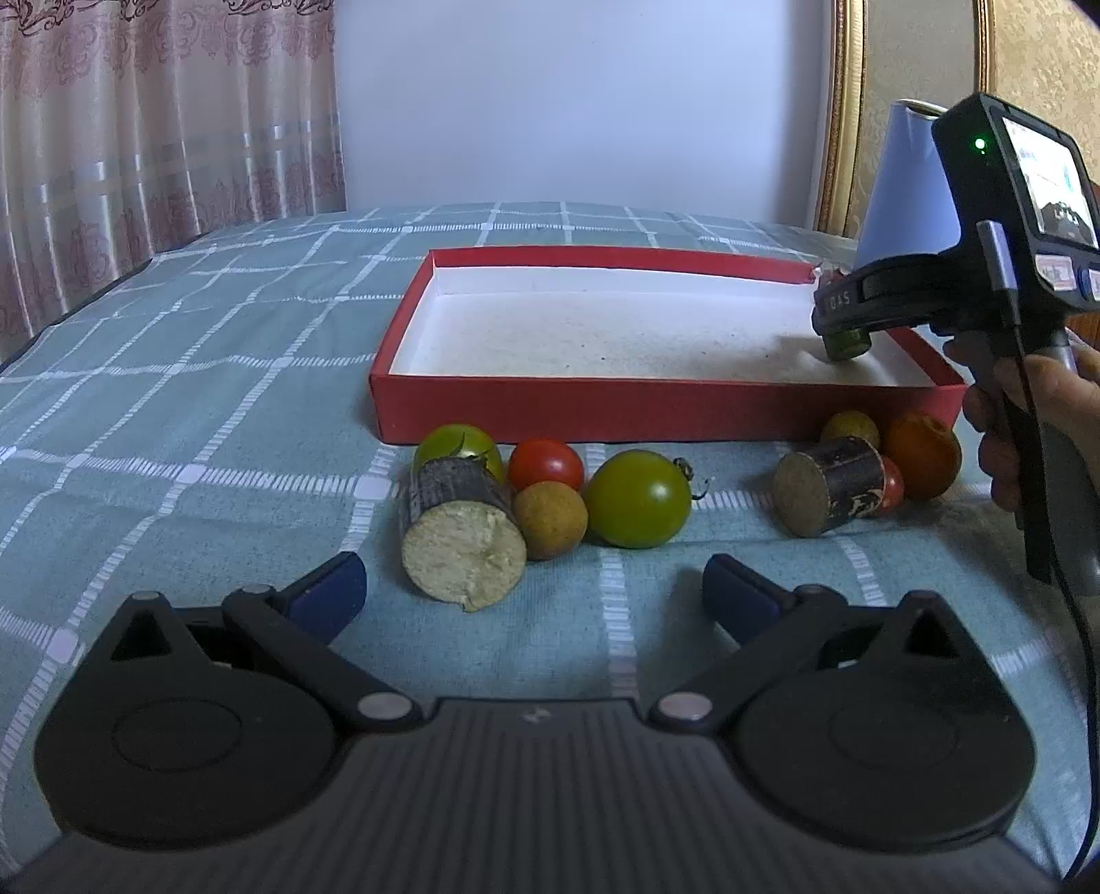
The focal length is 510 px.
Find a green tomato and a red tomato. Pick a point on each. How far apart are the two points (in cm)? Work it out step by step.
Green tomato: at (635, 498), depth ≈ 15.9 cm
Red tomato: at (546, 464), depth ≈ 17.6 cm
Gap in the image plane ≈ 3.0 cm
Depth gap = 17.6 − 15.9 = 1.7 cm
Total distance = √(gap in the image plane² + depth gap²) = √(3.0² + 1.7²) = 3.4 cm
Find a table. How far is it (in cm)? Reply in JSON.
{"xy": [172, 384], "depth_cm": 26.0}
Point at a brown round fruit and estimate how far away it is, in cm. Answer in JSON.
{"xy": [550, 518], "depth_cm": 15.6}
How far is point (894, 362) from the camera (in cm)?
28.2
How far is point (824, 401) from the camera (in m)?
0.21
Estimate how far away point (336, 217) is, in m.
0.63
